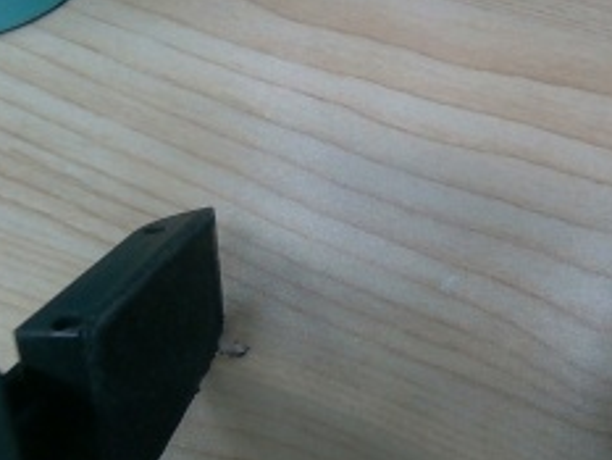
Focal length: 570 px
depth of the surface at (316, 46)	13.2 cm
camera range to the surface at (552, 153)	11.0 cm
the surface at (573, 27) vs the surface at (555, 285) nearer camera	the surface at (555, 285)
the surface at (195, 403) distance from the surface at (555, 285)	6.6 cm
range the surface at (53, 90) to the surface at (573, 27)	11.9 cm
